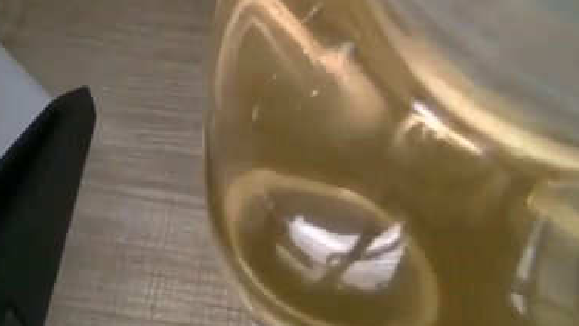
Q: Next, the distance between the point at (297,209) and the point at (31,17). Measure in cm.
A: Around 13.9 cm
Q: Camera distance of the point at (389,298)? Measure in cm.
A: Around 17.7 cm
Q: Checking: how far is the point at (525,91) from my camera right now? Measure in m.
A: Around 0.211 m
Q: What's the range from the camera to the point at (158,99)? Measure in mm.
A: Around 197 mm
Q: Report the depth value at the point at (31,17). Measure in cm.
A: Around 20.4 cm
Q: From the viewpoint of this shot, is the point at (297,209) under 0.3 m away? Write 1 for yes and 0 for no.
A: 1
